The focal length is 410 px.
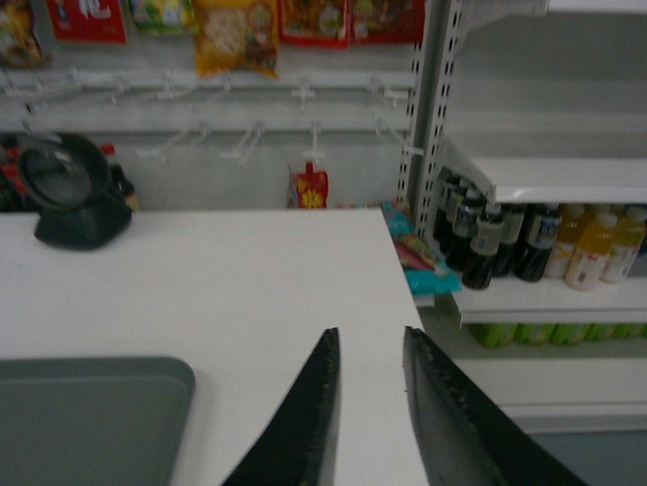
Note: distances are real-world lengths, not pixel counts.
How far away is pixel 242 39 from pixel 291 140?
0.243 metres

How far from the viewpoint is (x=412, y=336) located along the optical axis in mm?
92

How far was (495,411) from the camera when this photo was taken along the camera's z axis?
0.072 m

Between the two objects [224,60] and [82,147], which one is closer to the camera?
[82,147]

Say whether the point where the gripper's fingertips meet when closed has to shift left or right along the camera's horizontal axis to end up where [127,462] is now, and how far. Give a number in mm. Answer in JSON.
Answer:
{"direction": "left", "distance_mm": 147}

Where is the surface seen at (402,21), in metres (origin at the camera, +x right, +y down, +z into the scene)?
(0.142, -0.460, 0.813)

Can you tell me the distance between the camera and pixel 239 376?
0.342 metres

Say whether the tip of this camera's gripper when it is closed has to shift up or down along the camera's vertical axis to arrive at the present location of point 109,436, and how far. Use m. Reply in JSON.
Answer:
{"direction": "down", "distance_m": 0.109}

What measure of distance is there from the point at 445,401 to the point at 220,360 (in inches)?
12.32

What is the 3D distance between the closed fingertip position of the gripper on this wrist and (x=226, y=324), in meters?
0.317

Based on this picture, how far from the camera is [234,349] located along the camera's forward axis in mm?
367

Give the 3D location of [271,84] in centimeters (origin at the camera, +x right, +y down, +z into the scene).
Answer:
(-13.1, -36.2, 88.1)

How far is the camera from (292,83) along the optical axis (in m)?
0.889

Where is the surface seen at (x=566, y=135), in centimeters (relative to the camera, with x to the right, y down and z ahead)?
(56.2, -27.9, 97.3)

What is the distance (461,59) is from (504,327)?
2.197 feet

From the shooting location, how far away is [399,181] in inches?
41.71

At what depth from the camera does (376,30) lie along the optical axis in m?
0.826

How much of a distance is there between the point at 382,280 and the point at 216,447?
0.245m

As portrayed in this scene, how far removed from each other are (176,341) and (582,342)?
3.778ft

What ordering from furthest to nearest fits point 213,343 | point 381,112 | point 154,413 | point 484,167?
point 381,112 → point 484,167 → point 213,343 → point 154,413

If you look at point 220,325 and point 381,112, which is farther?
point 381,112

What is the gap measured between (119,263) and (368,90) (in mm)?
678

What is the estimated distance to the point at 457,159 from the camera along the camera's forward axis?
0.883m

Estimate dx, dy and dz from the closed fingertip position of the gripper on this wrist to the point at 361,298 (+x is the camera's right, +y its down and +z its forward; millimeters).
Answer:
(23, 27, 333)

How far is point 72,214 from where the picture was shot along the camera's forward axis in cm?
48.4

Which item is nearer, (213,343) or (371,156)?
(213,343)

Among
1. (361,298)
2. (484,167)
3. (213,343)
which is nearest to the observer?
(213,343)
